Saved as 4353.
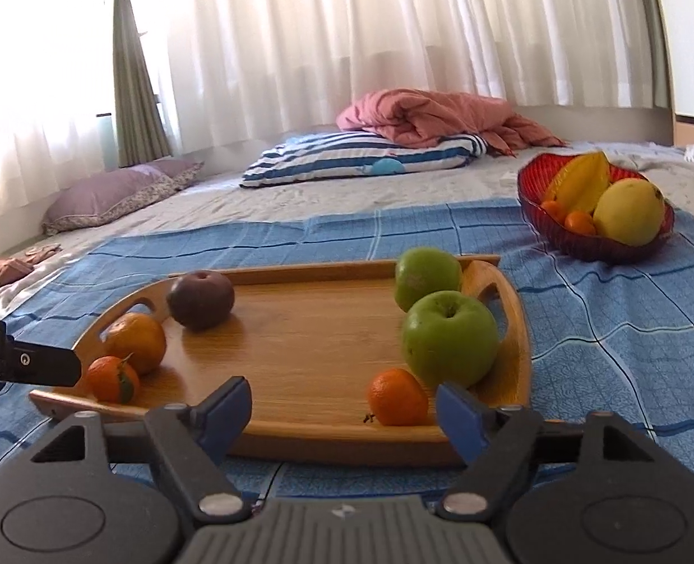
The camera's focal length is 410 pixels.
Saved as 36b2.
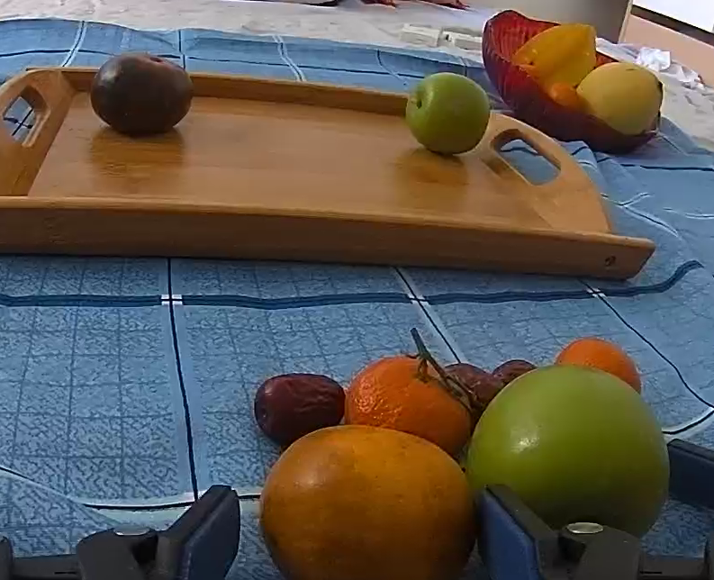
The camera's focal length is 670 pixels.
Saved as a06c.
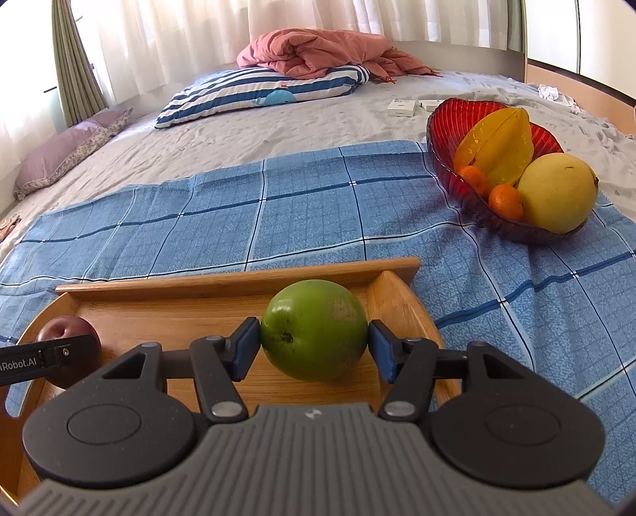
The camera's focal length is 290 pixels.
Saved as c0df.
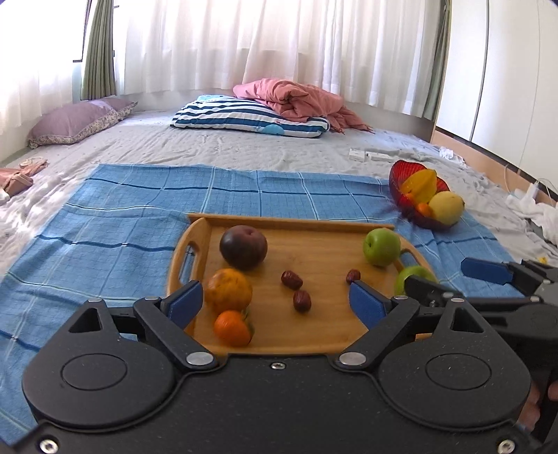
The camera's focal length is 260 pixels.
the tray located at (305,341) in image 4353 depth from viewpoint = 0.34 m.
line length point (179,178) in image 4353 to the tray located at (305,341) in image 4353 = 1.49 m.
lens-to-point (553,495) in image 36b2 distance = 0.16 m.
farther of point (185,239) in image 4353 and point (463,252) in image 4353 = Point (185,239) in image 4353.
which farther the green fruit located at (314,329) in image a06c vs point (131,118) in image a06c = Point (131,118) in image a06c.
